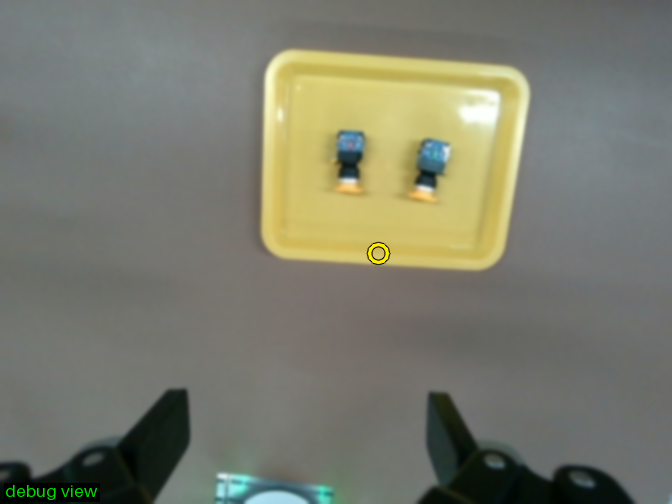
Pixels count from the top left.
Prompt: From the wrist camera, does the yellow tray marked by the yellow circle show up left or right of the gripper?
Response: Right for the yellow tray marked by the yellow circle.

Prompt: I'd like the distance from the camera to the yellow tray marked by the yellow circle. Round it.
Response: Somewhere near 0.56 meters.

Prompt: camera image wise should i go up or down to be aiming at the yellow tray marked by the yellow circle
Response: Nudge it up.

